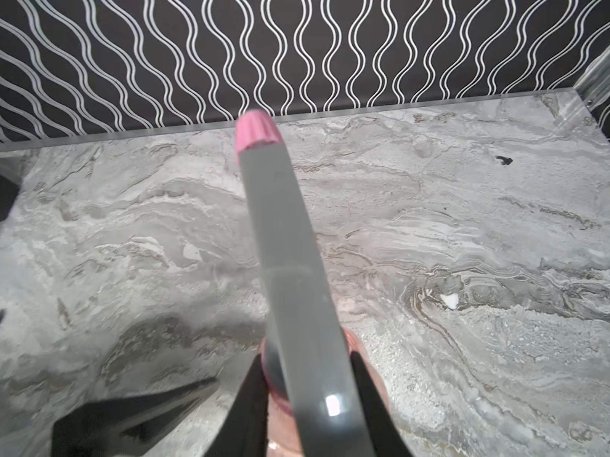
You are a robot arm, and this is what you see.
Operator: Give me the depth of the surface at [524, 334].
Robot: roughly 11.7 inches
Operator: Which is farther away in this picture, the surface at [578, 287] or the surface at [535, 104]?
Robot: the surface at [535, 104]
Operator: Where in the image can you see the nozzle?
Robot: [280, 237]
